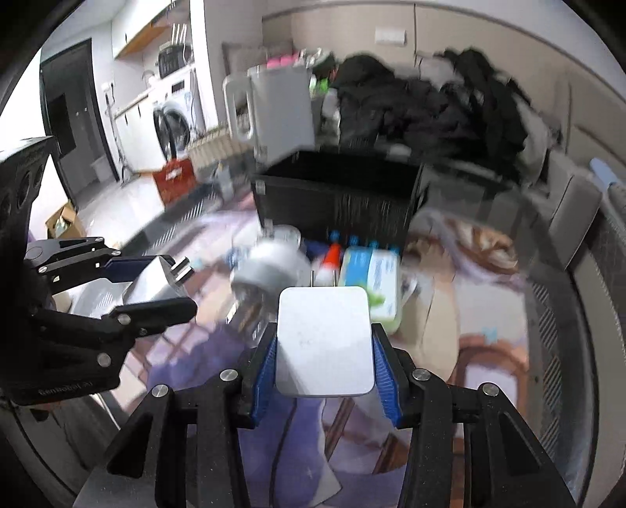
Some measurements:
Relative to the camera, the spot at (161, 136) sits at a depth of 47.5 in.
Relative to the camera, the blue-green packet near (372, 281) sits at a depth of 7.5 in.
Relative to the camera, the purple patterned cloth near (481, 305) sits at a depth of 7.7 in.
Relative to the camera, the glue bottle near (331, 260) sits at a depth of 8.7 in.
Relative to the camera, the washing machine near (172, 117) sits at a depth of 42.6 in.
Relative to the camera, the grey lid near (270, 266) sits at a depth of 6.4 in.
